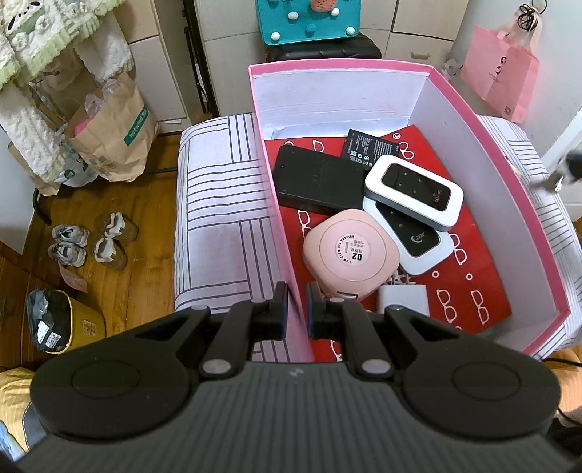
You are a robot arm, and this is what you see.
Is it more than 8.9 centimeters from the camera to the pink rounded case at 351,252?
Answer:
yes
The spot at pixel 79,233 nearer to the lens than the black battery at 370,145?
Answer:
no
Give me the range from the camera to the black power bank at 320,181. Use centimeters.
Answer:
approx. 24.9 centimeters
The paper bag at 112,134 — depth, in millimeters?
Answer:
approx. 724 millimeters
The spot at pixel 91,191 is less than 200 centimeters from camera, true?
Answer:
yes
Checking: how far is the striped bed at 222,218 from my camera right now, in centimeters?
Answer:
approx. 26.5 centimeters
